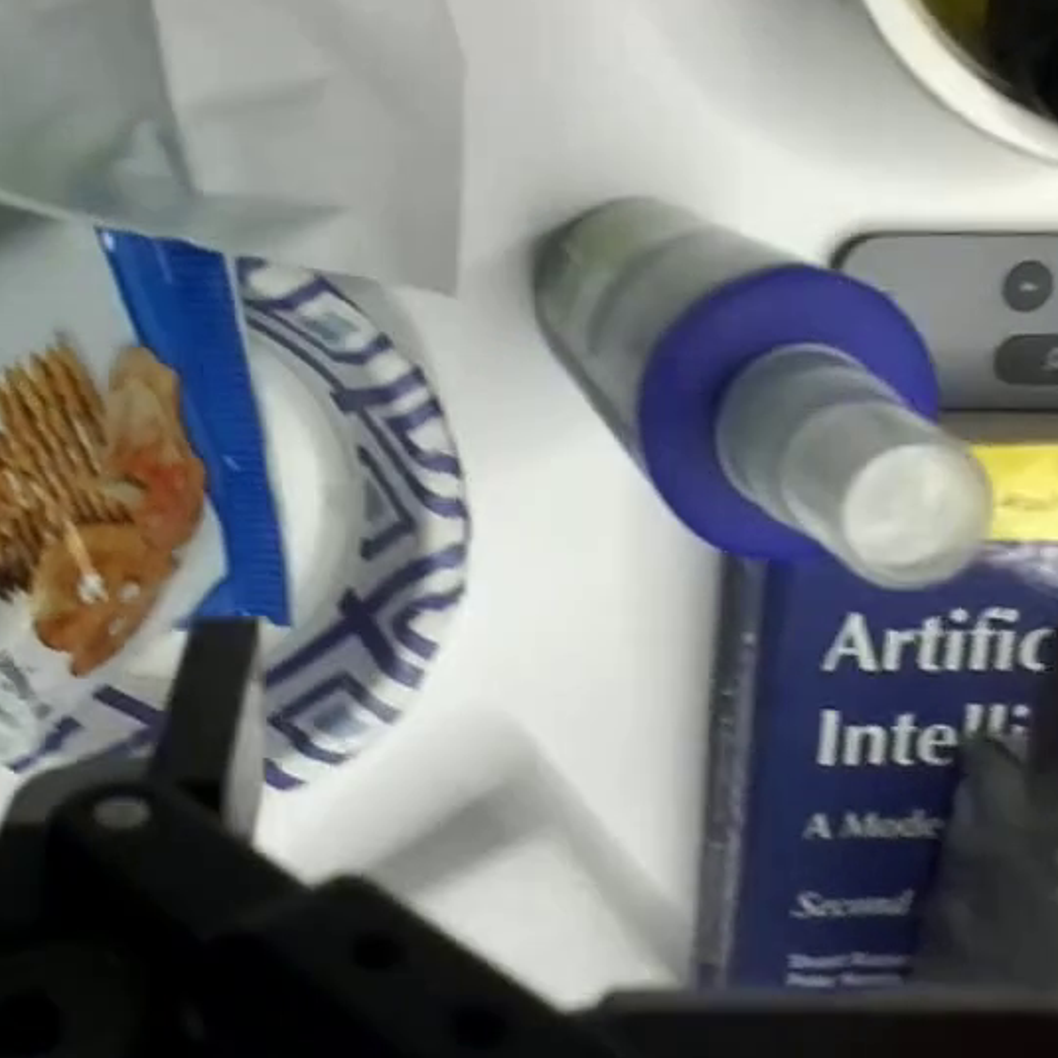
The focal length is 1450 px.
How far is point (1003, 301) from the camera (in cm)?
36.7
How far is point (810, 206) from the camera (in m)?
0.364
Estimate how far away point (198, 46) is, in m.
0.294
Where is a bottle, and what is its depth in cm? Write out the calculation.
Position in the image: (751, 364)
Endpoints: (653, 482), (891, 301)
Size in the image = sqrt((891 - 653)**2 + (482 - 301)**2) = 299 px
Actual size ~ 4.8 cm
Distance from the camera = focal length * actual size / size in the image = 1450 * 4.8 / 299 = 23.3 cm
